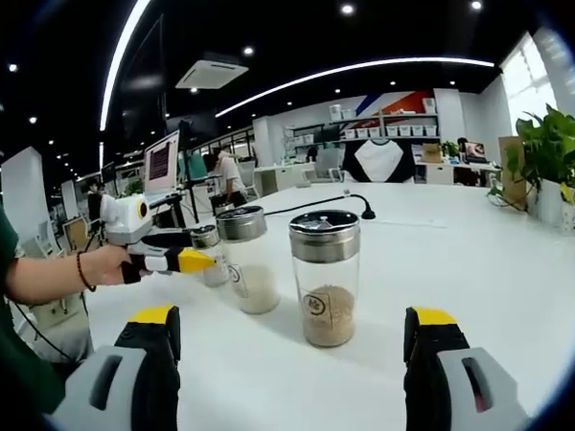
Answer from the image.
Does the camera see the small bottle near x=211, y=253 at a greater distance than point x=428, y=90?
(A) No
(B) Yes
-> (A)
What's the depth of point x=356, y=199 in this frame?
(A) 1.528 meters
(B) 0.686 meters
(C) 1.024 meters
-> (B)
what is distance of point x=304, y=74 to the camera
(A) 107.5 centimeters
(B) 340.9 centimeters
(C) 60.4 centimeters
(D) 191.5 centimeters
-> (B)
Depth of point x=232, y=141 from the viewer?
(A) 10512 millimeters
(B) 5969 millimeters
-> (B)
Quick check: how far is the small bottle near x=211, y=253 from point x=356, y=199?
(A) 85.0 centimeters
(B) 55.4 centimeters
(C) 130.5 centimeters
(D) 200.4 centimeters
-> (B)
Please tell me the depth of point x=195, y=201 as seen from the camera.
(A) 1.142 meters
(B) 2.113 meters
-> (B)
